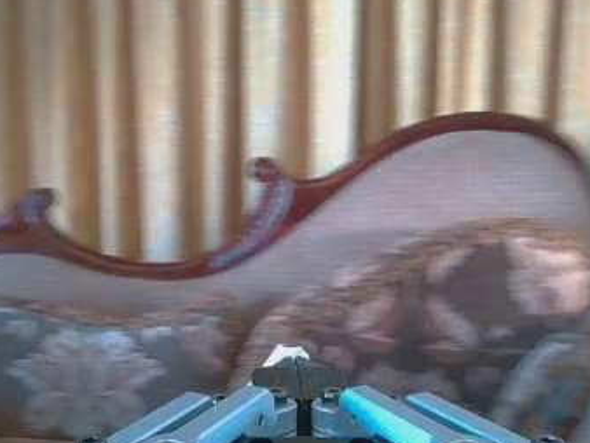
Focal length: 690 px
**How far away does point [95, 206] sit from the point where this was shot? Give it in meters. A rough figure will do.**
About 2.2 m

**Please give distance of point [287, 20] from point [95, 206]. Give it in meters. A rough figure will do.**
About 0.9 m

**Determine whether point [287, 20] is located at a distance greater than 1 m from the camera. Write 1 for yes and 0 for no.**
1

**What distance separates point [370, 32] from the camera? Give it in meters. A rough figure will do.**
About 2.1 m

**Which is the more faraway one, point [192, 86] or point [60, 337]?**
Point [192, 86]

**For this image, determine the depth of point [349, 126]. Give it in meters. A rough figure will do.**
About 2.1 m

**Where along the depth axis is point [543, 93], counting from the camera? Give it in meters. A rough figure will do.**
About 2.2 m

